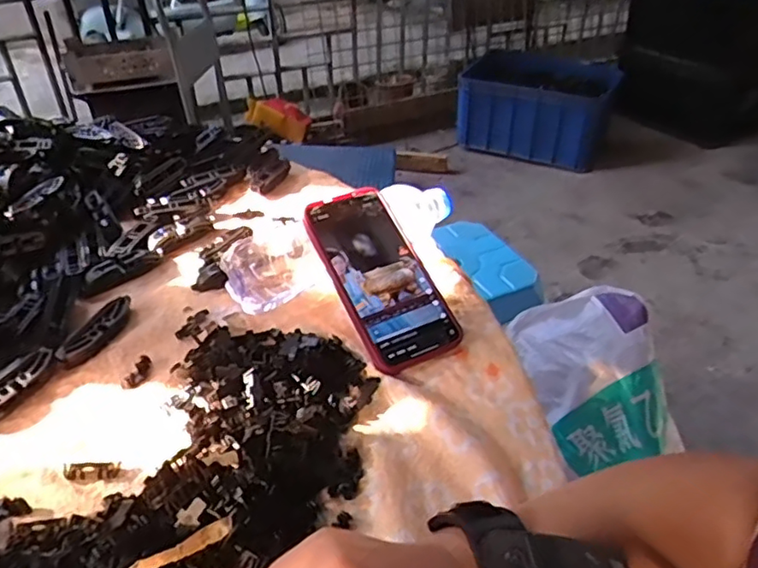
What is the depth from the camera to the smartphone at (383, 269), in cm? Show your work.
Edges: (341, 194), (424, 360)
Physical size across the line of sight ≈ 15.1 cm
Size in pixels = √((424 − 341)² + (360 − 194)²) = 186 px
Focal length ≈ 600 px
Distance = focal length × physical size ÷ size in pixels = 600 × 15.1 ÷ 186 = 48.7 cm
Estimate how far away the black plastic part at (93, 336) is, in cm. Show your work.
Edges: (58, 361), (130, 298)
Physical size across the line of sight ≈ 7.7 cm
Size in pixels = √((130 − 58)² + (361 − 298)²) = 96 px
Distance = focal length × physical size ÷ size in pixels = 600 × 7.7 ÷ 96 = 48.1 cm
